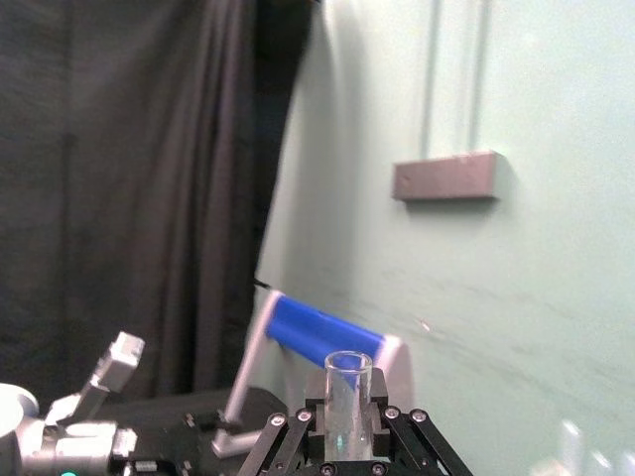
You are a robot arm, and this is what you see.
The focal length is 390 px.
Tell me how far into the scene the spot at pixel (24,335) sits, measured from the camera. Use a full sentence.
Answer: The estimated depth of the spot at pixel (24,335) from the camera is 111.3 centimetres.
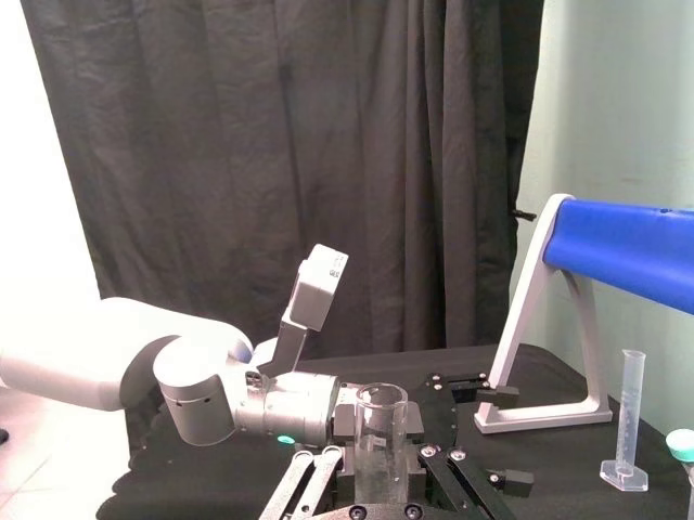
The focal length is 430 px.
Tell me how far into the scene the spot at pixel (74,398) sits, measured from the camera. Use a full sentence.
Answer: The estimated depth of the spot at pixel (74,398) from the camera is 36.4 centimetres.
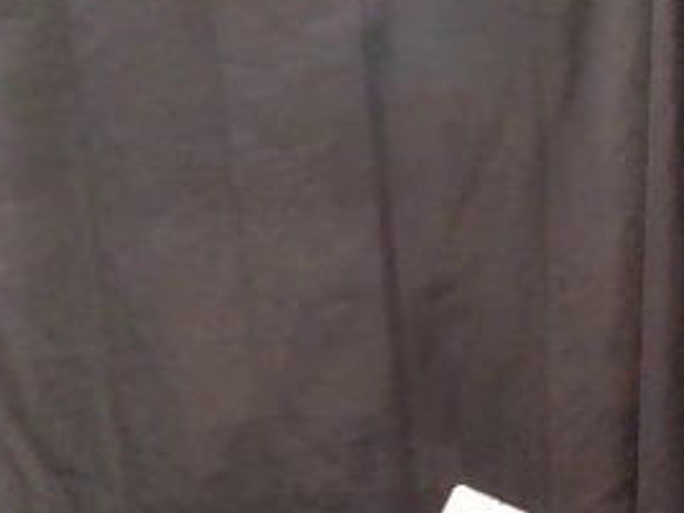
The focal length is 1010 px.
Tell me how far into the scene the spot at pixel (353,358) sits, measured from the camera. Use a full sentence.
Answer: The estimated depth of the spot at pixel (353,358) from the camera is 122.2 centimetres.
